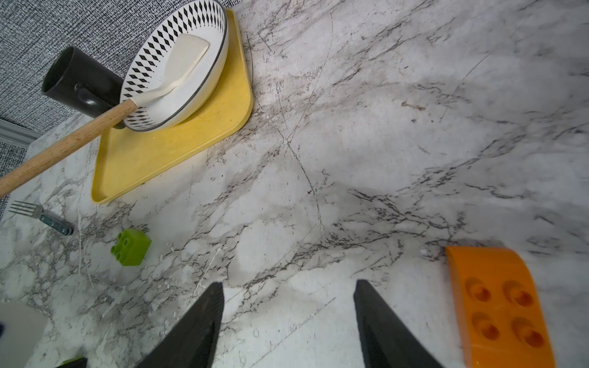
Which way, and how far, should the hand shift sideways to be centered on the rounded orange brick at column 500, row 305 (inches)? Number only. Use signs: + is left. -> -4.4
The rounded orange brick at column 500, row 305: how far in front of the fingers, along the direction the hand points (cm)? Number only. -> 0.7
